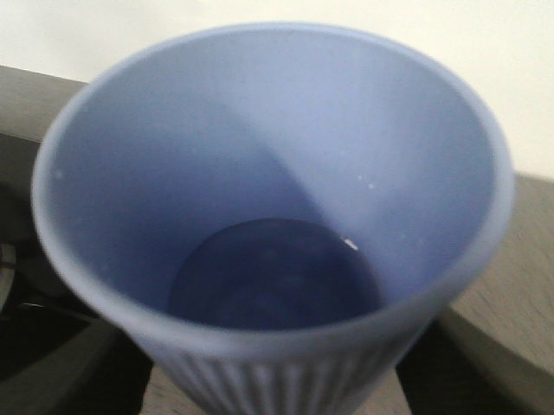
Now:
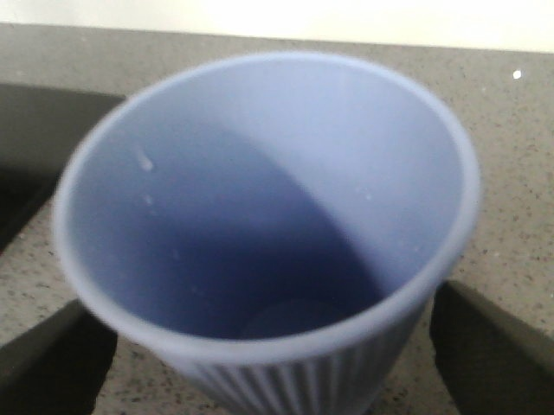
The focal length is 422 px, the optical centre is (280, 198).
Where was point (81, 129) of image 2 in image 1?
hidden
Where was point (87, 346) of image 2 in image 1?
on the gripper
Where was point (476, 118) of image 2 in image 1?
hidden
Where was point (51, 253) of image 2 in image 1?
hidden
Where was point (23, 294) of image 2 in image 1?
hidden
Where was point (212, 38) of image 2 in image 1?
hidden
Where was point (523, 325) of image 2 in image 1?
on the gripper
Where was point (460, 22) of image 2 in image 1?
hidden
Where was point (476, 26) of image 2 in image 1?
hidden
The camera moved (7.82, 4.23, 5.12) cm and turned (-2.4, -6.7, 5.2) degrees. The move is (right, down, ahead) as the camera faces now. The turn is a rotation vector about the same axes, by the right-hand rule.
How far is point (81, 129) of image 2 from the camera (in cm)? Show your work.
Match in image 1: hidden, so can't triangulate
Depth ~ 28.4 cm
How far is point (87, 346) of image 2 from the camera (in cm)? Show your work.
Match in image 1: it moves with the camera, so can't triangulate
Depth ~ 8.7 cm
